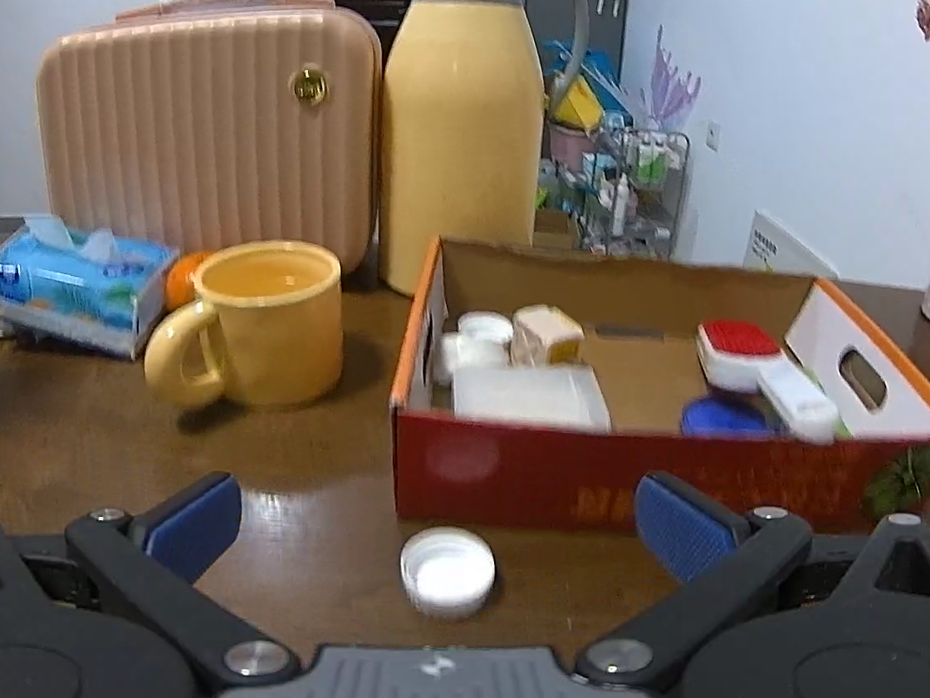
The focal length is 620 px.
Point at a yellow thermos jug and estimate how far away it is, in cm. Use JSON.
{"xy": [463, 82], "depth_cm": 45.0}
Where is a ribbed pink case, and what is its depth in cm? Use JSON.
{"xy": [177, 131], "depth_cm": 45.2}
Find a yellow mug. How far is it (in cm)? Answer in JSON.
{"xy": [265, 319], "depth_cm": 34.6}
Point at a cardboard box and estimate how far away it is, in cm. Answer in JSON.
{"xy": [638, 312], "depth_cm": 47.5}
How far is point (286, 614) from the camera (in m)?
0.245
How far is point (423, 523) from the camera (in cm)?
30.0
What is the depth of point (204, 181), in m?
0.472
